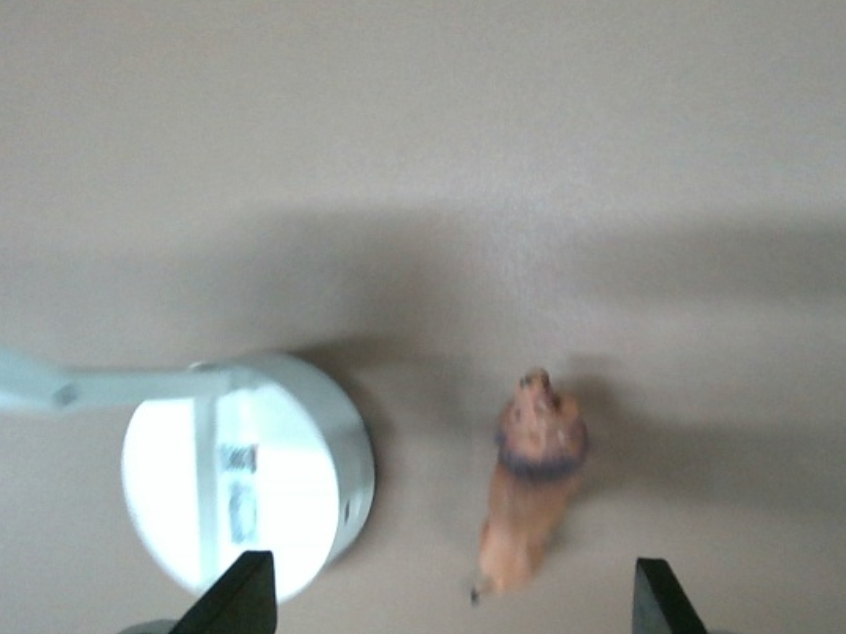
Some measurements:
Q1. distance camera the lion statue at column 532, row 479
Roughly is fine.
A1. 0.21 metres

Q2. On which side, left or right, of the fingers is the lion statue at column 532, row 479?
A2. right

Q3. In the gripper frame, where vertically is the lion statue at column 532, row 479 compared with the gripper's line of pointing? Roughly is fine.
A3. 0.02 metres up

